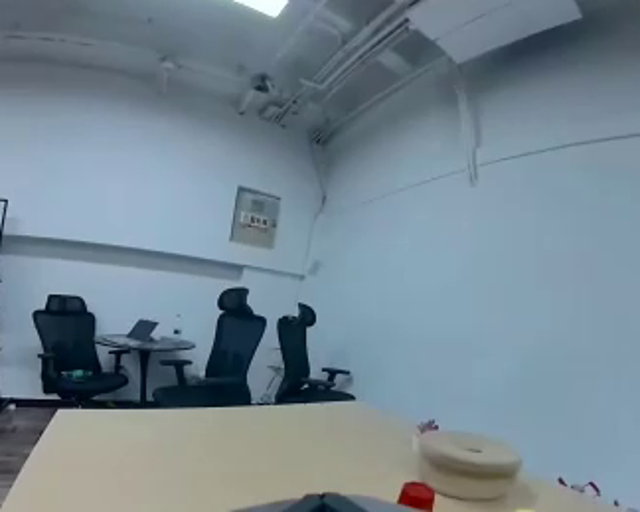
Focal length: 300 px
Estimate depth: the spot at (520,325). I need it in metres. 1.389 m.
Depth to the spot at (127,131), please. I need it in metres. 2.426 m.
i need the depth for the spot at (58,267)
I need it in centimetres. 206.3 cm.
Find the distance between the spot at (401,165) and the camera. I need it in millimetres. 2427 mm.
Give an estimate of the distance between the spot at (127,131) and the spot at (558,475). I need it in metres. 3.844 m.
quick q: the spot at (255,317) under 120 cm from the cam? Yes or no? No.
